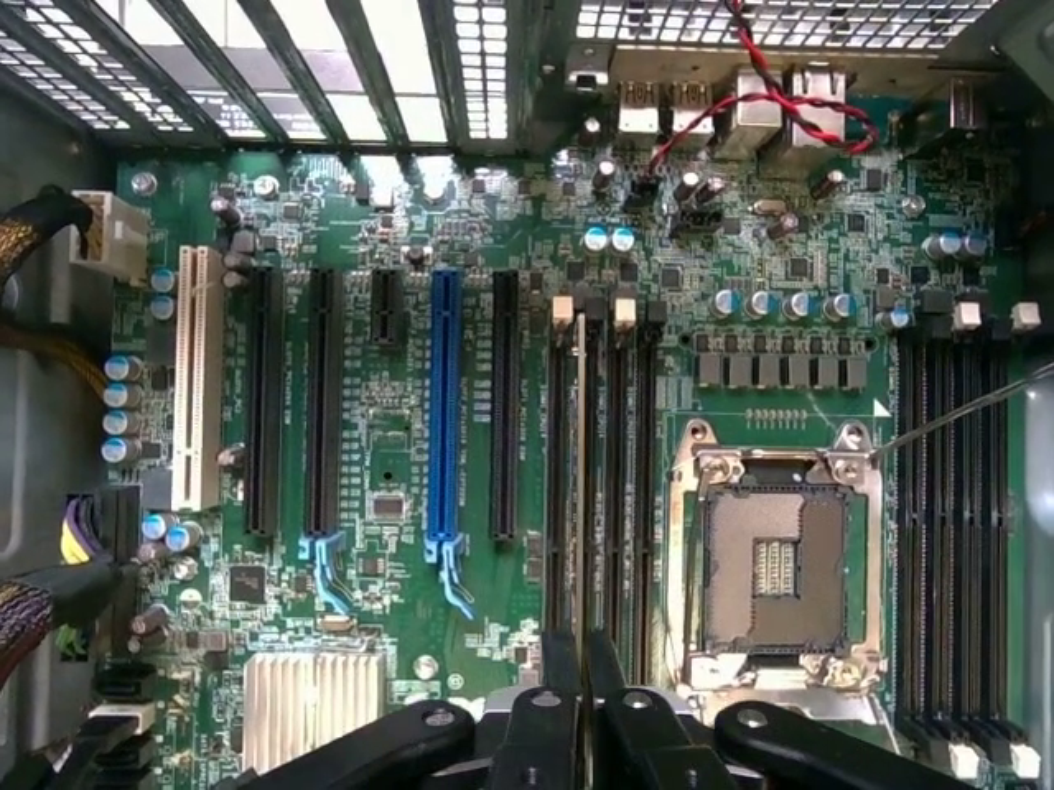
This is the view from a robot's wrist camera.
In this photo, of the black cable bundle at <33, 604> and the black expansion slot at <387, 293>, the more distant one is the black expansion slot.
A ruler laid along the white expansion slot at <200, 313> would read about 0.085 meters.
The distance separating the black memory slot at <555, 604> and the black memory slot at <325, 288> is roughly 0.133 meters.
